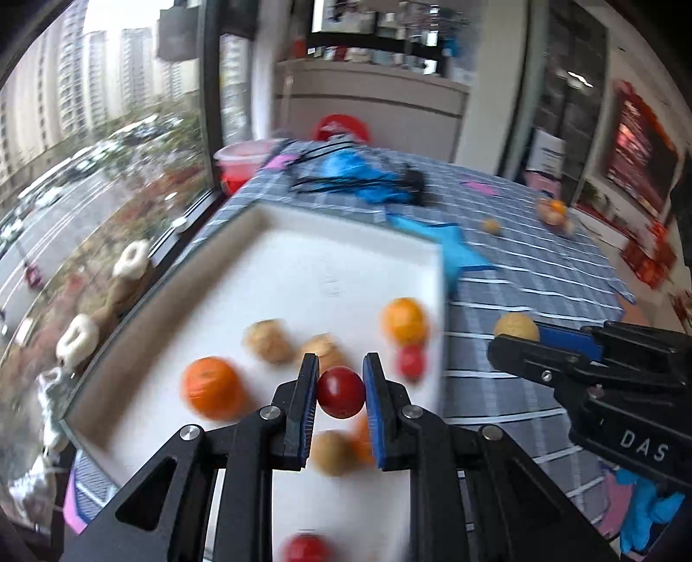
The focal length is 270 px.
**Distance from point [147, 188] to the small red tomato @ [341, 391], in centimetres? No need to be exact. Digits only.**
113

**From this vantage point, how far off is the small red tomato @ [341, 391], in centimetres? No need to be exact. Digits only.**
10

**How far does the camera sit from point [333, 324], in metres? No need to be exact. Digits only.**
0.20

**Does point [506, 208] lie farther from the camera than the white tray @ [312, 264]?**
yes

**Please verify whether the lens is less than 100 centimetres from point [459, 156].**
no

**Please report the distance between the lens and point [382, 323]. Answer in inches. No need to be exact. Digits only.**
8

